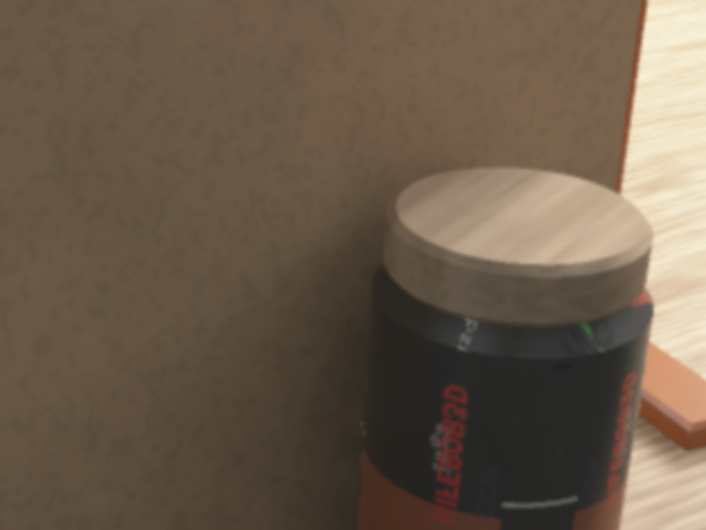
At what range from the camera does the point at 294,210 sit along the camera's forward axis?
347 millimetres

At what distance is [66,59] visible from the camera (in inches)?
11.62

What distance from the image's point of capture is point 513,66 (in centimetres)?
37.4

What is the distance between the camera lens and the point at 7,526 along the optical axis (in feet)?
1.078

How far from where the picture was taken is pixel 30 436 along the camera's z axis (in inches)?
12.73

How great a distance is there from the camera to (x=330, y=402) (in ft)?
1.241

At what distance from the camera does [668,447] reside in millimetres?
550

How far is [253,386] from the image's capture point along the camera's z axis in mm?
360
